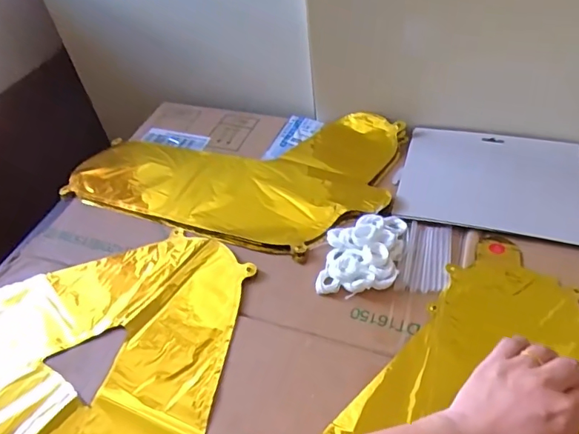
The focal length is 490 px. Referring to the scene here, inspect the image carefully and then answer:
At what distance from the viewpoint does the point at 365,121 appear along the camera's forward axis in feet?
2.152

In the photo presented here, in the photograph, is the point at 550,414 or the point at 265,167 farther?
the point at 265,167

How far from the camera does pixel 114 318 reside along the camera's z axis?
48.0cm

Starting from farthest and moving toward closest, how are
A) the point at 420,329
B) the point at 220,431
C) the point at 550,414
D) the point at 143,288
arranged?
the point at 143,288 → the point at 420,329 → the point at 220,431 → the point at 550,414

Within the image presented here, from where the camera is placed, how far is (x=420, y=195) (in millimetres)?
560

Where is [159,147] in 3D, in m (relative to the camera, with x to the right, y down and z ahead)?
(-0.181, -0.098, 0.683)

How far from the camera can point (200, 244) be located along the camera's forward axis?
532mm

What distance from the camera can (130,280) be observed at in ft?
1.700

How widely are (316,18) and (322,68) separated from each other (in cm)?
6.3

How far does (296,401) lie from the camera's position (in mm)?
403

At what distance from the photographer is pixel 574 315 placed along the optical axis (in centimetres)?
43.7

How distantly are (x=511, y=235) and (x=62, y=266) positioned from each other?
18.86 inches

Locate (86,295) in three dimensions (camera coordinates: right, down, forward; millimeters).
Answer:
(-210, 82, 507)

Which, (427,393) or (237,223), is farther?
(237,223)

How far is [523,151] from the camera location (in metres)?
0.600

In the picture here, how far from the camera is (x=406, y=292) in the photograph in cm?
46.9

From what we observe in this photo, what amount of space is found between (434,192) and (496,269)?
0.121 m

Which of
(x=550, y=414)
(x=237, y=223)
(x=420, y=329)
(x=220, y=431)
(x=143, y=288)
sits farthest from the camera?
(x=237, y=223)

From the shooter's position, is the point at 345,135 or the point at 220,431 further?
the point at 345,135

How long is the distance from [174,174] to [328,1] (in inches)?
11.20

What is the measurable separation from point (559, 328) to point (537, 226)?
0.123 m

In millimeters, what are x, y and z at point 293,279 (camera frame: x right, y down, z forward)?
(4, 63, 496)

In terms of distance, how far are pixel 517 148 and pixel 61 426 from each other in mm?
571
